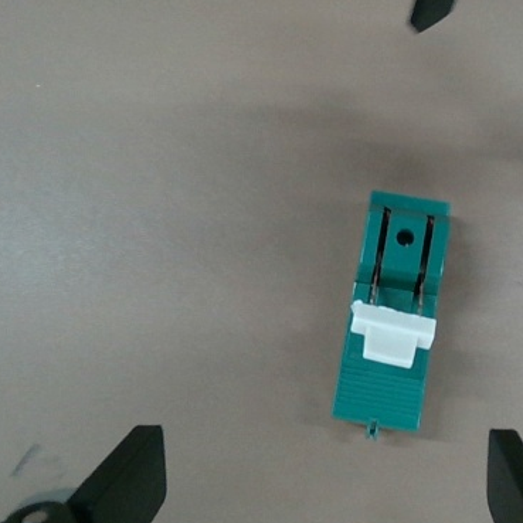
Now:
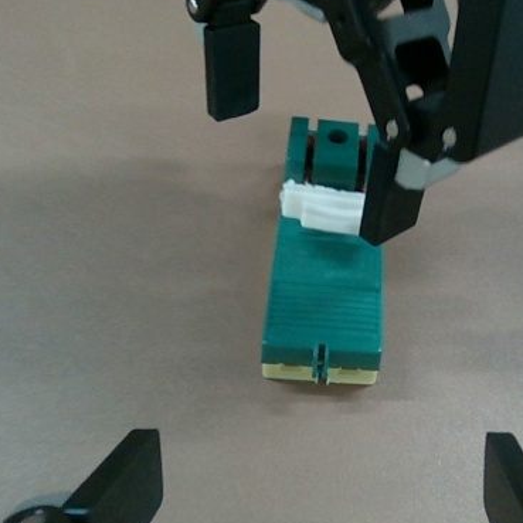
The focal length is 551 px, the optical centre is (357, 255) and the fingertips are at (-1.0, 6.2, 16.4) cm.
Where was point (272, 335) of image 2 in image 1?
[339, 408]
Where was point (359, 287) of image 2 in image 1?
[407, 376]
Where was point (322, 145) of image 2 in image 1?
[390, 246]
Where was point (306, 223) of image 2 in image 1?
[368, 344]
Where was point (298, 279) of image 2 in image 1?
[361, 369]
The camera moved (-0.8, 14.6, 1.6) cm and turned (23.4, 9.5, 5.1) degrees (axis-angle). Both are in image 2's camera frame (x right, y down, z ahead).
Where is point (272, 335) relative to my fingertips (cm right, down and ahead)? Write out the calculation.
In image 1: (339, 408)
Lens distortion: small
With the camera's turn undone = (339, 408) rotated by (-23.4, -9.5, -5.1) degrees = (259, 713)
Shift in y = 713 - 335 = 378 px
Pixels from centre = 713 - 255 = 458 px
Depth = (focal length · move down - pixels from centre · move ahead) / shift = (551 · 14.6 - 458 · 1.6) / 378 = (8044.6 - 732.8) / 378 = 7311.8 / 378 = 19.3 cm
Right of the camera = (x - centre x) · depth / focal length = (272 - 357) · 19.3 / 551 = -3.0 cm
Down from the camera = (y - centre y) · depth / focal length = (335 - 255) · 19.3 / 551 = 2.8 cm
Offset = (right, down, depth) - fingertips = (-3.0, 2.8, 19.3) - (-1.0, 6.2, 16.4) = (-2.0, -3.4, 2.9) cm
If I closed now, would that point be between the fingertips? no
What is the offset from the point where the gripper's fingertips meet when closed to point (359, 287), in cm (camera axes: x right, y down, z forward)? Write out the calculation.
In image 1: (407, 376)
Lens distortion: small
With the camera's turn undone = (407, 376) rotated by (-23.4, -9.5, -5.1) degrees = (339, 649)
Shift in y = 649 - 287 = 362 px
Pixels from centre = 649 - 255 = 394 px
Depth = (focal length · move down - pixels from centre · move ahead) / shift = (551 · 14.6 - 394 · 1.6) / 362 = (8044.6 - 630.4) / 362 = 7414.2 / 362 = 20.5 cm
Right of the camera = (x - centre x) · depth / focal length = (359 - 357) · 20.5 / 551 = 0.1 cm
Down from the camera = (y - centre y) · depth / focal length = (287 - 255) · 20.5 / 551 = 1.2 cm
Offset = (right, down, depth) - fingertips = (0.1, 1.2, 20.5) - (-1.0, 6.2, 16.4) = (1.1, -5.0, 4.1) cm
If I closed now, would that point be between the fingertips? no
